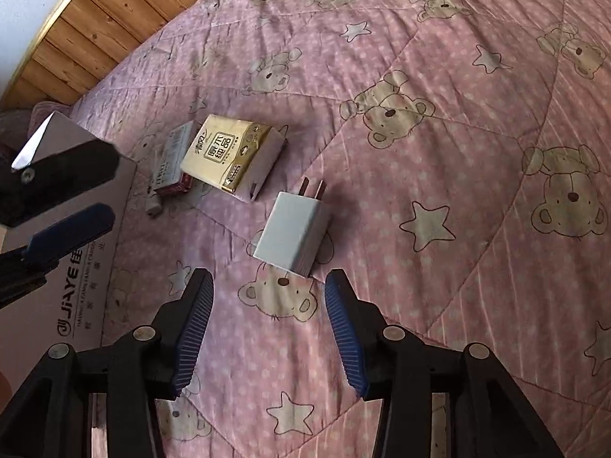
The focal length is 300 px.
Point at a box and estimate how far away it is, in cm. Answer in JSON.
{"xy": [231, 155], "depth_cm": 20.6}
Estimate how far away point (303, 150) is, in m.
0.206
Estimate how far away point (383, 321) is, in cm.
8.5
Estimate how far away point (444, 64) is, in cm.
16.9
